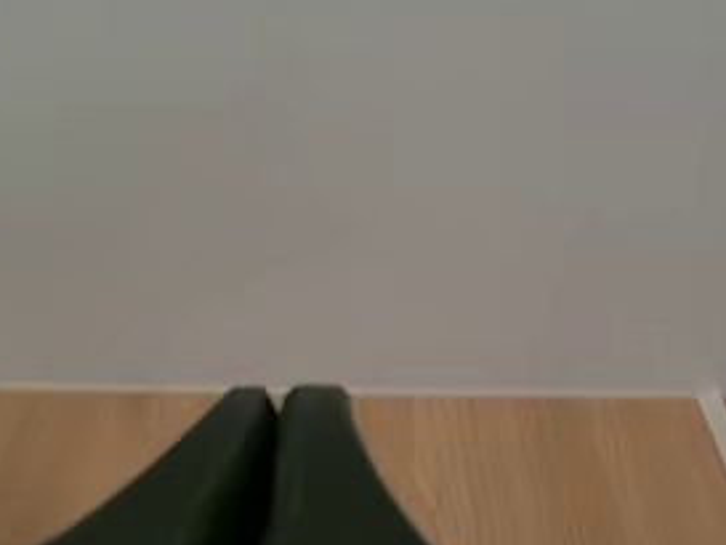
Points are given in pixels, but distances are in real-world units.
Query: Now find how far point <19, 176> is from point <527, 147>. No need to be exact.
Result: 9 in
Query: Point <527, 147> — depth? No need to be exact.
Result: 17 in
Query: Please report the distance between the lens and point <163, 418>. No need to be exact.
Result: 19 in
